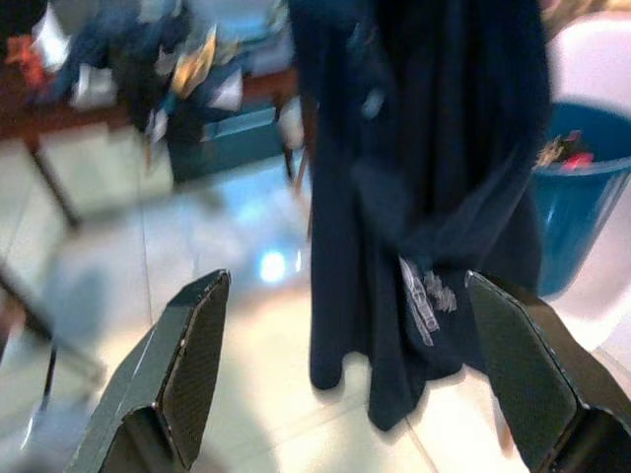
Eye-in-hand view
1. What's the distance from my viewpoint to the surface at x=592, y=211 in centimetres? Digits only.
53.5
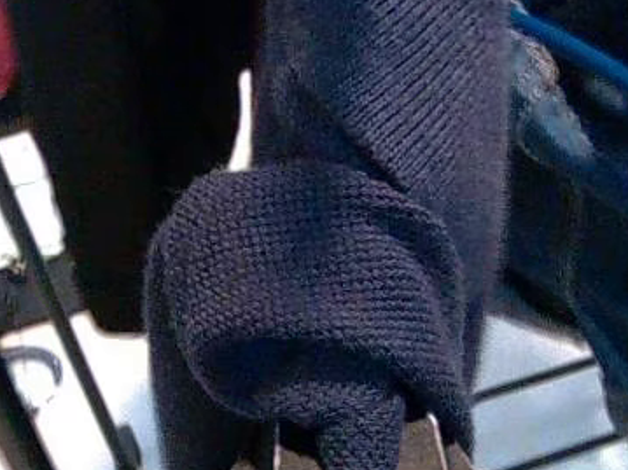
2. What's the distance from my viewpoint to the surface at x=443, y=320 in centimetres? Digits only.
9.1
